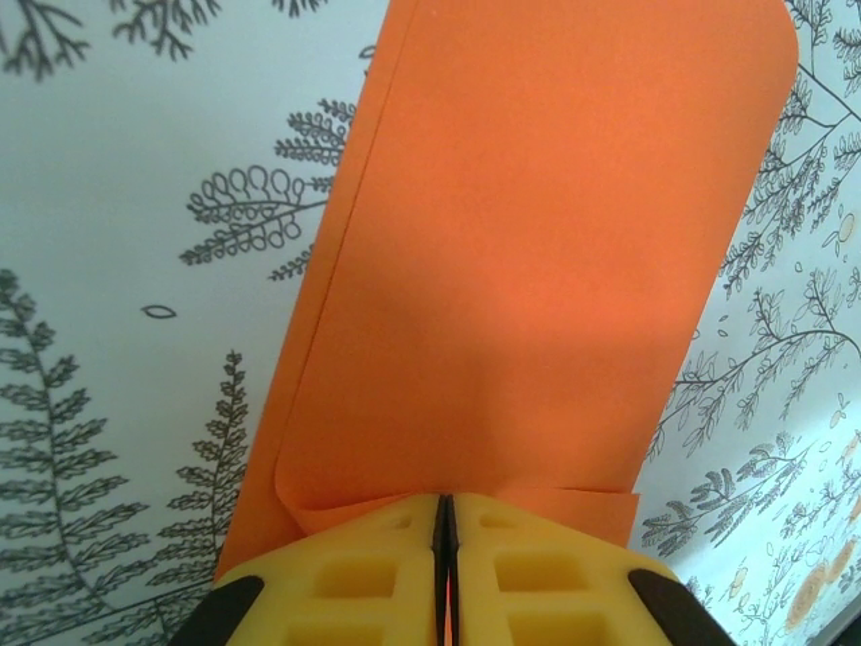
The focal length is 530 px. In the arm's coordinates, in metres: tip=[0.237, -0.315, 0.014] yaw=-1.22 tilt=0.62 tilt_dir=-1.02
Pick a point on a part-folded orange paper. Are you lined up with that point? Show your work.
Part-folded orange paper: pixel (552, 162)
Where the gripper would land if lowered vertically: (440, 511)
Error right in the image ≈ 0.023 m
Error up in the image ≈ 0.060 m
Image right, in the arm's axes = (cos(yaw), sin(yaw)) = (cos(-1.22), sin(-1.22)) = (0.344, -0.939)
Image up, in the arm's axes = (-sin(yaw), cos(yaw)) = (0.939, 0.344)
Move = error right × image right + error up × image up = 0.023 × (0.344, -0.939) + 0.060 × (0.939, 0.344) = (0.064, -0.001) m
Goal = tip + move = (0.237, -0.315) + (0.064, -0.001) = (0.301, -0.316) m
Length of the move = √(0.064² + (-0.001)²) = 0.064 m
Lined up (within 0.02 m)? 0.064 ≥ 0.02, so no
